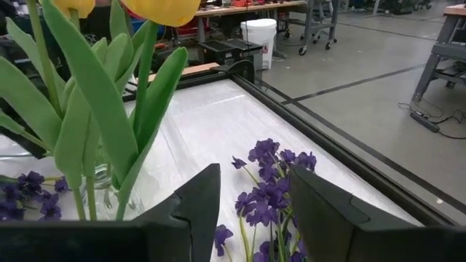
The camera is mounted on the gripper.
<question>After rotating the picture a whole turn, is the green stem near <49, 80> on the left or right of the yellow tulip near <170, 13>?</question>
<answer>left</answer>
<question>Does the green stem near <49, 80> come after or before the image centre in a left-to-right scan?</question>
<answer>before</answer>
